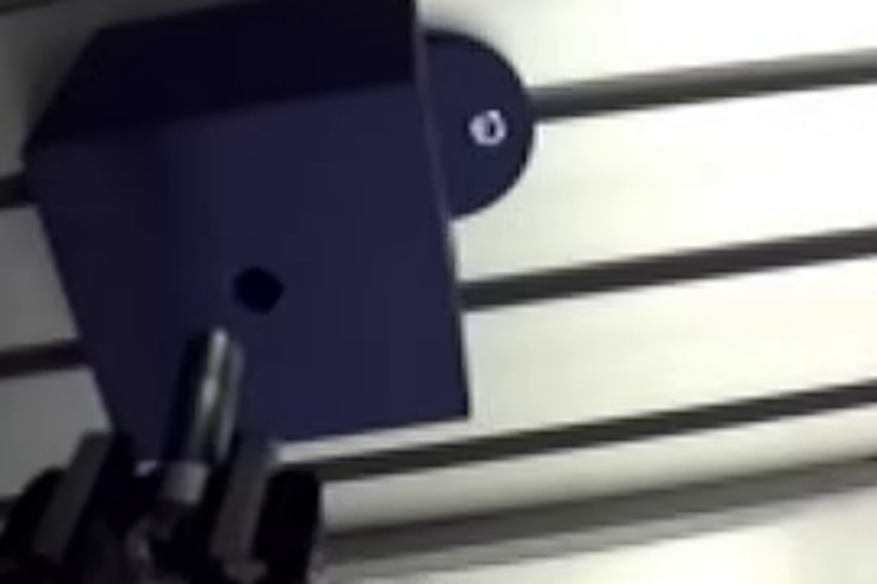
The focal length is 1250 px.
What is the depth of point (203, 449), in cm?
18.2
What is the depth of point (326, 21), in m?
0.251
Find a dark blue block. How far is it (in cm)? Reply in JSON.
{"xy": [228, 163], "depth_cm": 22.3}
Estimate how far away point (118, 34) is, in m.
0.272
